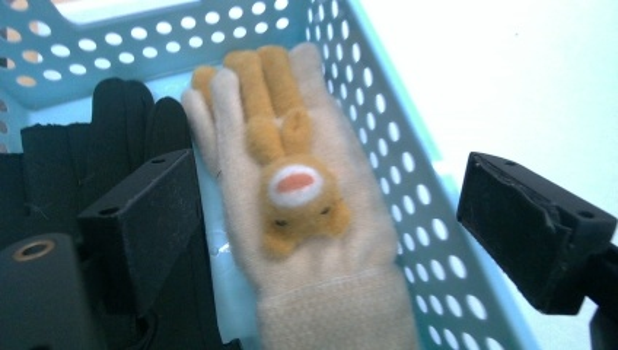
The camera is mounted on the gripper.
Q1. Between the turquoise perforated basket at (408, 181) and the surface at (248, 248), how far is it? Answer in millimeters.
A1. 77 millimeters

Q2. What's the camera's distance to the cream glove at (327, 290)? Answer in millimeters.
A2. 138 millimeters

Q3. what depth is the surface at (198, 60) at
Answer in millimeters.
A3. 217 millimeters

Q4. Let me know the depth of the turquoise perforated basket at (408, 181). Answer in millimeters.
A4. 138 millimeters

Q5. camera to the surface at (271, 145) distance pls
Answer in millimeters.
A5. 153 millimeters

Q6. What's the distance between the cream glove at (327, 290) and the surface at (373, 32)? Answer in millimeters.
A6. 116 millimeters

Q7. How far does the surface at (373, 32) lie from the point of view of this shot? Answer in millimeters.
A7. 141 millimeters

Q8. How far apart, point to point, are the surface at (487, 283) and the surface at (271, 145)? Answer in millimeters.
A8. 104 millimeters

